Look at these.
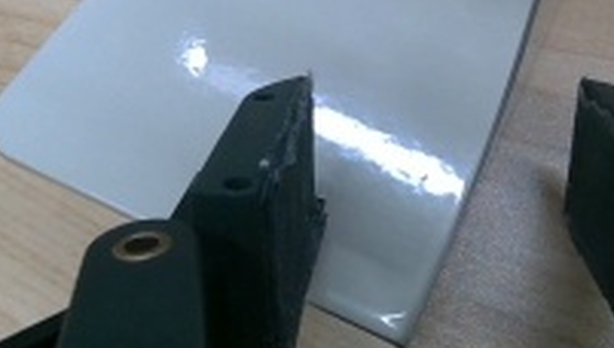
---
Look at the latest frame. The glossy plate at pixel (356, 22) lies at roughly one hundred twenty-eight millimetres from the camera.
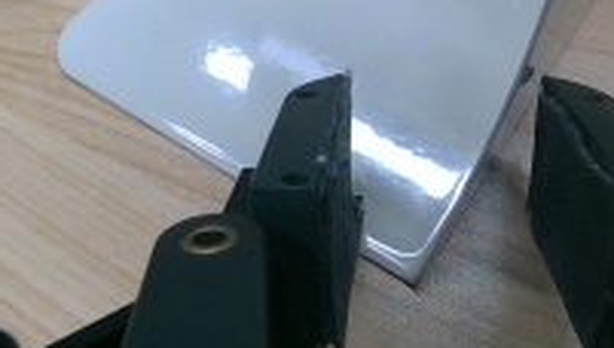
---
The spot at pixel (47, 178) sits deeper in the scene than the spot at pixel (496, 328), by twenty-two millimetres.
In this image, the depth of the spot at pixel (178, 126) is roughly one hundred twenty-four millimetres.
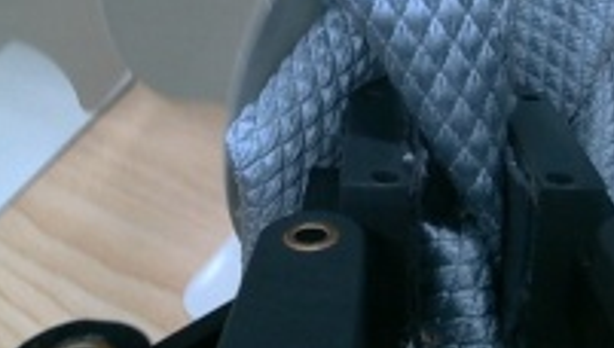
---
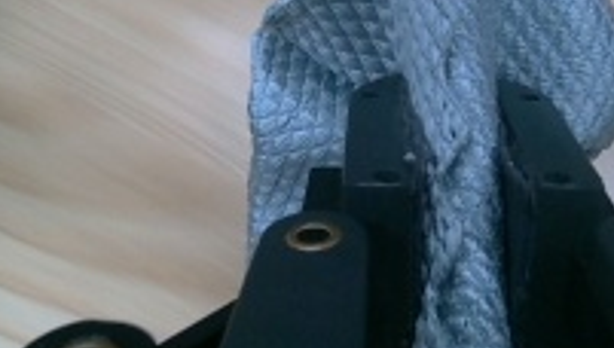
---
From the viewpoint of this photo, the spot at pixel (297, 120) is one hundred twenty-seven millimetres away.
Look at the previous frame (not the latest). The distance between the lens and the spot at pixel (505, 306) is eighty-seven millimetres.
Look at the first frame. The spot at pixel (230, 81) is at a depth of one hundred twenty-six millimetres.
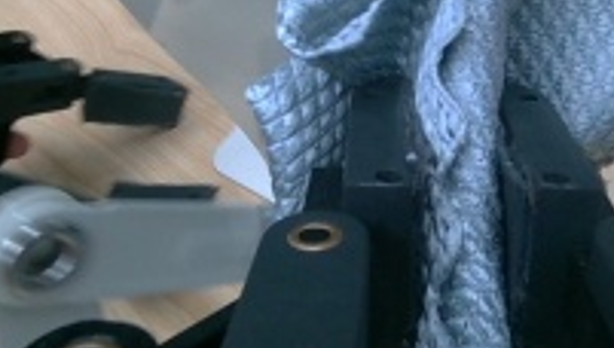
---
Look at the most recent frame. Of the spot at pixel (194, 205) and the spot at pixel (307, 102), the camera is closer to the spot at pixel (307, 102).
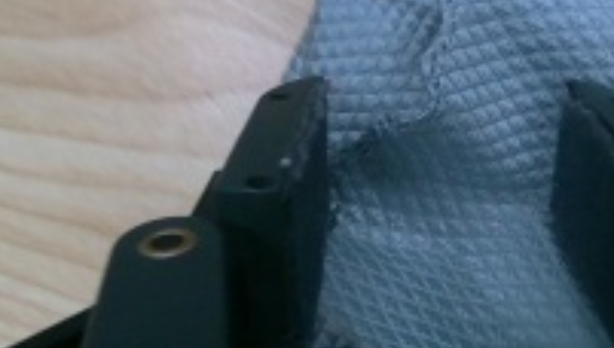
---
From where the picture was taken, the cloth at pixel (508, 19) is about one hundred five millimetres away.
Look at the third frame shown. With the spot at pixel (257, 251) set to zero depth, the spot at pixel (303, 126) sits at twenty-six millimetres.
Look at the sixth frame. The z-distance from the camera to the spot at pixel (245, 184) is eighty millimetres.
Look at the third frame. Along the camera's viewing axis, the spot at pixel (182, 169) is two hundred ninety-five millimetres out.
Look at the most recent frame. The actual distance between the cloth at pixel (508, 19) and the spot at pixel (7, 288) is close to one hundred eleven millimetres.
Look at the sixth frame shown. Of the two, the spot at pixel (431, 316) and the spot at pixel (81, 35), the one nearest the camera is the spot at pixel (431, 316).
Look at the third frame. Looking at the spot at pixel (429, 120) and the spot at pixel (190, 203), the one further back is the spot at pixel (190, 203).
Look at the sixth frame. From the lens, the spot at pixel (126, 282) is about sixty-nine millimetres away.
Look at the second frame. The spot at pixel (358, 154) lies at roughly one hundred sixteen millimetres from the camera.
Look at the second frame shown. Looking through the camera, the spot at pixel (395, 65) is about one hundred twenty-four millimetres away.
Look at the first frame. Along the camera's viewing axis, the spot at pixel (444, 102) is one hundred eighteen millimetres out.
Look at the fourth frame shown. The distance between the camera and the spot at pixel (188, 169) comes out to one hundred sixty-one millimetres.
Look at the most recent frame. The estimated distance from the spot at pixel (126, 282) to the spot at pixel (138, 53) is one hundred millimetres.
